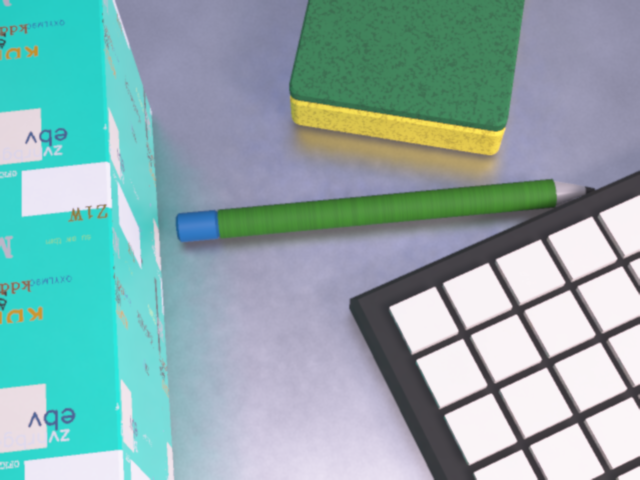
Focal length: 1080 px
<question>Along the viewing direction, how far away is the pen at (x=375, y=209)?
A. 7.6 inches
B. 14.2 inches
C. 4.0 inches
D. 2.2 inches</question>
<answer>B. 14.2 inches</answer>
<question>Along the viewing direction, how far away is the spot at pixel (x=333, y=5)?
A. 7.7 inches
B. 14.8 inches
C. 28.1 inches
D. 4.1 inches</question>
<answer>B. 14.8 inches</answer>
<question>Guess how far the spot at pixel (x=480, y=340) is from the lens.
A. 29.1 inches
B. 13.2 inches
C. 6.0 inches</question>
<answer>B. 13.2 inches</answer>
<question>For this image, determine the depth of the spot at pixel (x=520, y=249).
A. 23.5 inches
B. 13.7 inches</question>
<answer>B. 13.7 inches</answer>
<question>Depth reading at the spot at pixel (x=462, y=92)?
A. 6.5 inches
B. 14.2 inches</question>
<answer>B. 14.2 inches</answer>
<question>Estimate the distance from the camera to the spot at pixel (x=131, y=149).
A. 12.8 inches
B. 23.1 inches</question>
<answer>A. 12.8 inches</answer>
<question>Would the spot at pixel (x=525, y=303) be more than 6 inches from the camera in this shot?
A. Yes
B. No</question>
<answer>A. Yes</answer>
<question>Camera-to-spot at pixel (x=481, y=18) range?
A. 14.6 inches
B. 10.3 inches</question>
<answer>A. 14.6 inches</answer>
